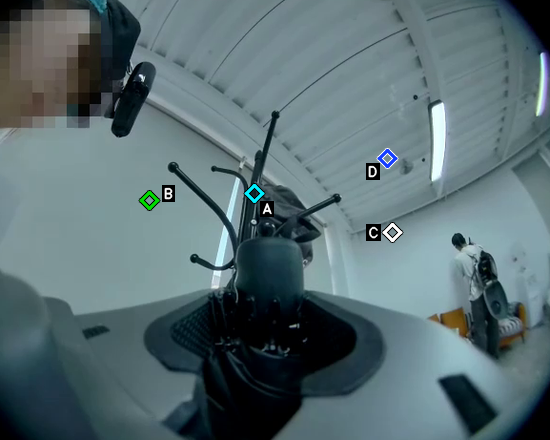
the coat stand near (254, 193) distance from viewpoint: 0.33 m
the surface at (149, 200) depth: 0.67 m
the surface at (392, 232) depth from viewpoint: 2.39 m
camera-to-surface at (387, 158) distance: 1.65 m
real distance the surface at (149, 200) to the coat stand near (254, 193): 0.76 m
